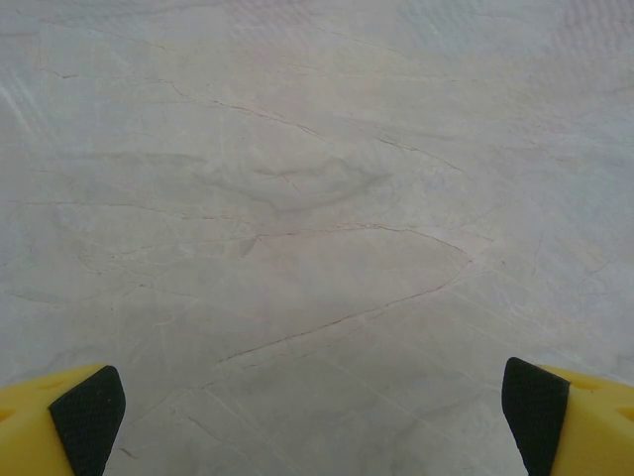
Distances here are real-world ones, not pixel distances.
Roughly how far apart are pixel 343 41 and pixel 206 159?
15.7cm

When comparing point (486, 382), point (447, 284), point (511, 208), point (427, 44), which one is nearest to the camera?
point (486, 382)

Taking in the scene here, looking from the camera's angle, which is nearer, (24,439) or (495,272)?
(24,439)

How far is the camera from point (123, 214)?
0.18m

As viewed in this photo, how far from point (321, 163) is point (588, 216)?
0.14 meters

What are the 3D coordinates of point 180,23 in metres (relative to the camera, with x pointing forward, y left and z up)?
(0.294, 0.100, 0.165)

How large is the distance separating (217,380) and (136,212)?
91mm

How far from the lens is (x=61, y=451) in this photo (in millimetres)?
72

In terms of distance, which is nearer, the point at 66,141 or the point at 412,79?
the point at 66,141

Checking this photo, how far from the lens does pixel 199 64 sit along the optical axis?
0.26 metres

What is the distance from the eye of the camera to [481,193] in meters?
0.20

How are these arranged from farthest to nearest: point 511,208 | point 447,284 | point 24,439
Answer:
point 511,208
point 447,284
point 24,439

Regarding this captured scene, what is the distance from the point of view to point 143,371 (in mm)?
142

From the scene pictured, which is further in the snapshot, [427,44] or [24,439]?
[427,44]

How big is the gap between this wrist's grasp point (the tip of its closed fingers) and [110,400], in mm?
47

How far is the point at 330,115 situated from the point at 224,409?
0.568 feet

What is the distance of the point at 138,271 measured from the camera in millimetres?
166

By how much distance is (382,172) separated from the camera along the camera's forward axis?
0.21 metres

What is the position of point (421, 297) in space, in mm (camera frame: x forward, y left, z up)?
(166, -47, -25)

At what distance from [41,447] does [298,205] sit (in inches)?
5.60

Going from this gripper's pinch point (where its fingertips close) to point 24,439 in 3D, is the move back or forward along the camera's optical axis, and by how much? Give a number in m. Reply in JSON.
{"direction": "back", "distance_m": 0.030}

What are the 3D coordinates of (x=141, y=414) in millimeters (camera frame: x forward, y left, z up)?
(133, 59, -60)

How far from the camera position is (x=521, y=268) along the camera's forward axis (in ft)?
0.58

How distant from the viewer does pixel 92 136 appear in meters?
0.21

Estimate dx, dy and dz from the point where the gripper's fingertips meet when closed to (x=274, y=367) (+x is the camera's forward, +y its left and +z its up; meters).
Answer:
(0.053, 0.014, -0.013)

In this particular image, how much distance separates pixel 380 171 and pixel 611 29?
11.14 inches

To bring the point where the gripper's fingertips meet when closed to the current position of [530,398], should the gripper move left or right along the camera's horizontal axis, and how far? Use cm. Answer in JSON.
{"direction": "right", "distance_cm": 4.7}
